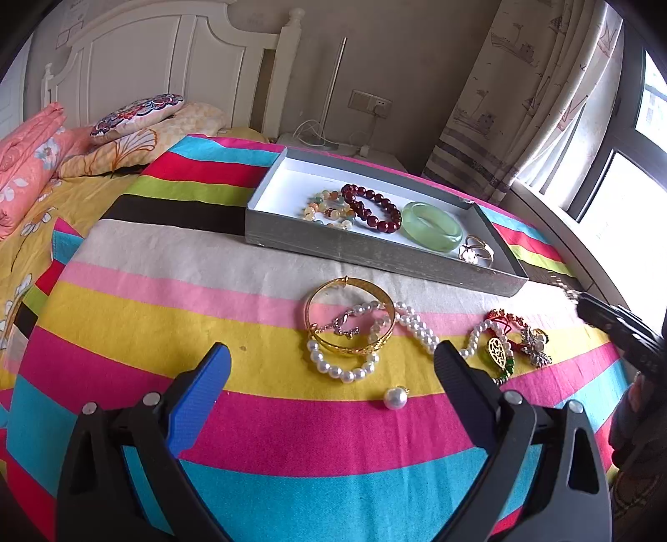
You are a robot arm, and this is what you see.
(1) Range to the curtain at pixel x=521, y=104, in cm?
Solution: Maybe 51.4 centimeters.
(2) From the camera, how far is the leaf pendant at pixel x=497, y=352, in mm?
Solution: Around 172 millimeters.
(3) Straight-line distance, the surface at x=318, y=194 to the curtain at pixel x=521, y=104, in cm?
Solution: They're about 81.4 centimeters apart.
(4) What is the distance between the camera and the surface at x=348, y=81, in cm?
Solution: Its depth is about 82.2 centimeters.
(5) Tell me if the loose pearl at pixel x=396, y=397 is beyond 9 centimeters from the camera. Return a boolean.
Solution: true
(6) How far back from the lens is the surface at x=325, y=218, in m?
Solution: About 0.245 meters.
